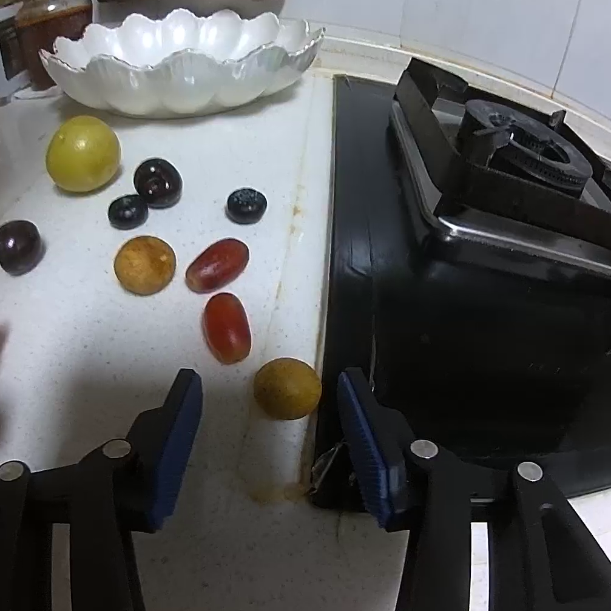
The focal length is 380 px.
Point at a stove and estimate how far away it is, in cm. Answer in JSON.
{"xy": [506, 235], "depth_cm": 19.2}
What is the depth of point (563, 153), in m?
0.227
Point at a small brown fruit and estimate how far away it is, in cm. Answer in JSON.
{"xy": [287, 387], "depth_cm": 11.8}
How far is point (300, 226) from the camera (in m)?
0.204
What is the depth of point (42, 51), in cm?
25.8
